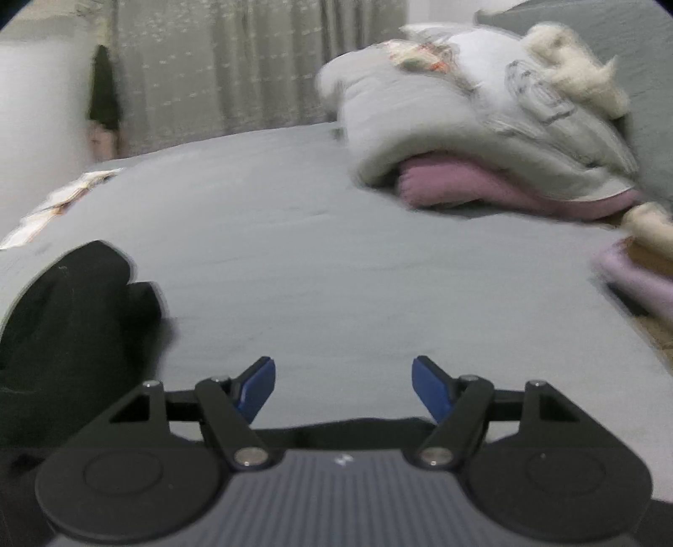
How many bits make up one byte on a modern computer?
Eight bits
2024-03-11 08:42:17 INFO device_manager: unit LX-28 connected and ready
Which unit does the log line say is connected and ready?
The log line says unit LX-28 is connected and ready.
Depth reading at the surface at (x=465, y=235)? I need it in centimetres. Digits only.
32.1
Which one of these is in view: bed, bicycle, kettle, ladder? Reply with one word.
Bed
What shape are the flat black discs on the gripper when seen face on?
Round
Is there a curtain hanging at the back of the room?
Yes, there is
